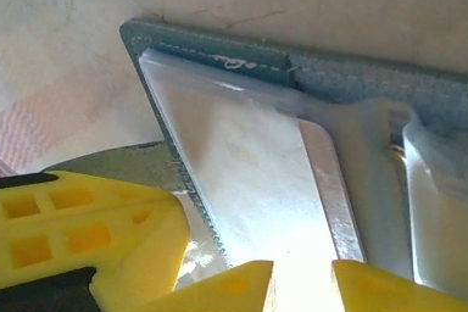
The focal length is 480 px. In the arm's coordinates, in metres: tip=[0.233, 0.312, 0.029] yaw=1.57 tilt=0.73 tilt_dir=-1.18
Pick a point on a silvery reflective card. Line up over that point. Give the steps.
Silvery reflective card: pixel (239, 163)
Spot straight below the gripper: (330, 251)
Error right in the image ≈ -0.025 m
Error up in the image ≈ 0.010 m
Image right, in the arm's axes = (cos(yaw), sin(yaw)) = (cos(1.57), sin(1.57)) = (0.001, 1.000)
Image up, in the arm's axes = (-sin(yaw), cos(yaw)) = (-1.000, 0.001)
Move = error right · image right + error up · image up = -0.025 · (0.001, 1.000) + 0.010 · (-1.000, 0.001) = (-0.010, -0.025) m
Target = tip + move = (0.233, 0.312) + (-0.010, -0.025) = (0.223, 0.287) m
Length of the move = √((-0.010)² + (-0.025)²) = 0.027 m
Lined up already (within 0.02 m)? 0.027 ≥ 0.02, so no
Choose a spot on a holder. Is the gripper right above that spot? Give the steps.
Holder: pixel (227, 60)
Spot straight below the gripper: (330, 251)
Error right in the image ≈ -0.029 m
Error up in the image ≈ 0.033 m
Image right, in the arm's axes = (cos(yaw), sin(yaw)) = (cos(1.57), sin(1.57)) = (0.001, 1.000)
Image up, in the arm's axes = (-sin(yaw), cos(yaw)) = (-1.000, 0.001)
Move = error right · image right + error up · image up = -0.029 · (0.001, 1.000) + 0.033 · (-1.000, 0.001) = (-0.033, -0.029) m
Target = tip + move = (0.233, 0.312) + (-0.033, -0.029) = (0.200, 0.283) m
Length of the move = √((-0.033)² + (-0.029)²) = 0.044 m
Lined up (within 0.02 m)? 0.044 ≥ 0.02, so no
